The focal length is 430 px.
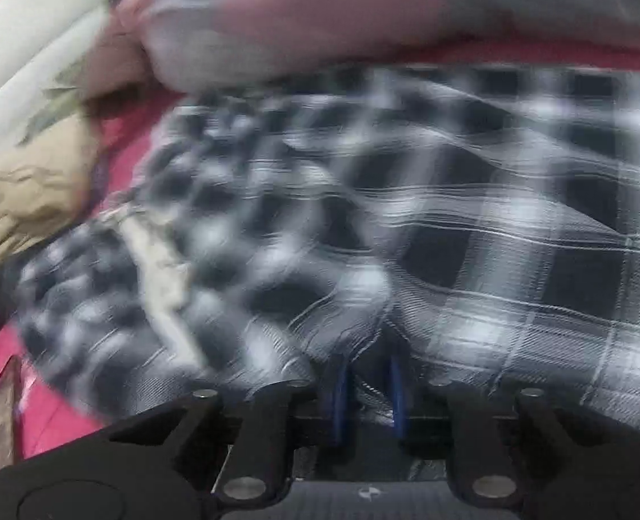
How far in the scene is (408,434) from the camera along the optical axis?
3.46 inches

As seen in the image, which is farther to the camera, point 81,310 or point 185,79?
point 185,79

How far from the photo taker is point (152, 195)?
12.47 inches

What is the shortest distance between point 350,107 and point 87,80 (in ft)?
1.315

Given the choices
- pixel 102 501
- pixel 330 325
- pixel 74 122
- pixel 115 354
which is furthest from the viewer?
pixel 74 122

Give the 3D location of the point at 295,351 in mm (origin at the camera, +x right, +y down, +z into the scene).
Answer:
(-9, 32, 146)

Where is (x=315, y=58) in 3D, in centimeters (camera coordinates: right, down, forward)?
(-0.7, -16.9, 32.9)

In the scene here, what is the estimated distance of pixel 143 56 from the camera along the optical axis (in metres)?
0.472

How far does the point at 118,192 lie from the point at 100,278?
7.44 inches

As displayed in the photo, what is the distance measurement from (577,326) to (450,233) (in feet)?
0.214

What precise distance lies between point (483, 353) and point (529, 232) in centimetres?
5.6

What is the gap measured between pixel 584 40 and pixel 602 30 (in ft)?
0.055

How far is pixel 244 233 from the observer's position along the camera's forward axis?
24.0 cm

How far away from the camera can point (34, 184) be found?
0.363 metres

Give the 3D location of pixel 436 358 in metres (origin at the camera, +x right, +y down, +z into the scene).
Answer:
(0.037, 0.032, 0.129)

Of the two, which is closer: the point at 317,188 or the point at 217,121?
the point at 317,188

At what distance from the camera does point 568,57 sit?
22.6cm

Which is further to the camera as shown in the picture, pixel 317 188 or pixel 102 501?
pixel 317 188

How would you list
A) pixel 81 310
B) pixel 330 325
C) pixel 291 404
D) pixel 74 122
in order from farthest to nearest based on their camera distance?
pixel 74 122 > pixel 81 310 > pixel 330 325 > pixel 291 404

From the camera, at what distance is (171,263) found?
0.242m

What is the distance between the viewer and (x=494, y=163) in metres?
0.187

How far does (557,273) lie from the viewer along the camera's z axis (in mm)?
135

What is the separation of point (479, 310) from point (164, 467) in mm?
113
